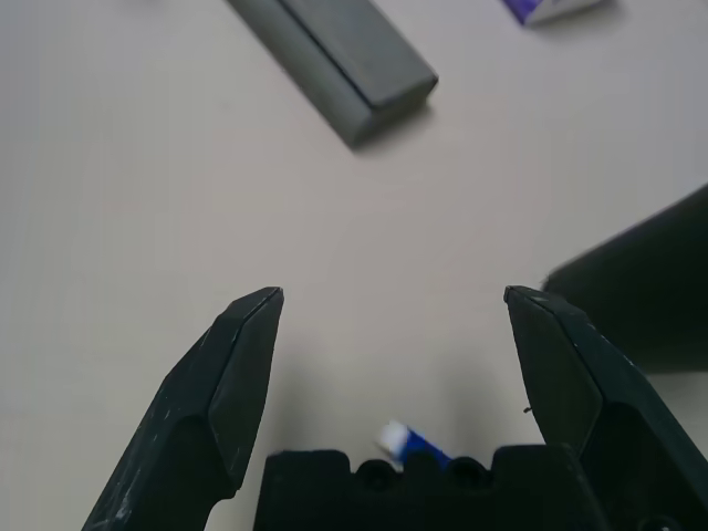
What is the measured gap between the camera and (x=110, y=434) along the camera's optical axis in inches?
5.91

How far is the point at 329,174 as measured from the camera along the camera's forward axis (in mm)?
213

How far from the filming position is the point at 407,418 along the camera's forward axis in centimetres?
18.3

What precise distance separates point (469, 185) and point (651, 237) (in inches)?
3.56

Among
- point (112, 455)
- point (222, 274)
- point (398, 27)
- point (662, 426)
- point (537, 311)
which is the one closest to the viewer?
point (662, 426)

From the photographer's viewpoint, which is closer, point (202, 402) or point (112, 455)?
point (202, 402)

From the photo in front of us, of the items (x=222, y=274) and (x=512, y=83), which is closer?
(x=222, y=274)

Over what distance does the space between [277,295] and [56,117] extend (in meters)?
0.14

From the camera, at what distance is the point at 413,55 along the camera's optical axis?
22.1 cm

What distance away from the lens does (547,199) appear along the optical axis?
25.0 cm

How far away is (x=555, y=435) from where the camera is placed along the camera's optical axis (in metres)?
0.09

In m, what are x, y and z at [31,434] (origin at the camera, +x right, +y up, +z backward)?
(-0.105, -0.056, -0.144)

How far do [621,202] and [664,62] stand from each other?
15.9 centimetres

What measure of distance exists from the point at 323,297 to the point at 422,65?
5.06 inches

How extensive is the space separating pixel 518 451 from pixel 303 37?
0.21m

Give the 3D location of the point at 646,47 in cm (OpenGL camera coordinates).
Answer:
(23.4, 17.2, -33.7)

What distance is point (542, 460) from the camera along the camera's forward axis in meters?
0.06

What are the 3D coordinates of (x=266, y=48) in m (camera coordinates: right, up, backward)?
(-0.043, 0.115, -0.228)

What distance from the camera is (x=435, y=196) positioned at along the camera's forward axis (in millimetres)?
228

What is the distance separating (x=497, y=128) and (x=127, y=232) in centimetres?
20.8

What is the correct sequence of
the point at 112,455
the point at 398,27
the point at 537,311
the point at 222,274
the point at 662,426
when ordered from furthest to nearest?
the point at 398,27 > the point at 222,274 > the point at 112,455 > the point at 537,311 > the point at 662,426

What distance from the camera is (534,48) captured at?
0.30 meters
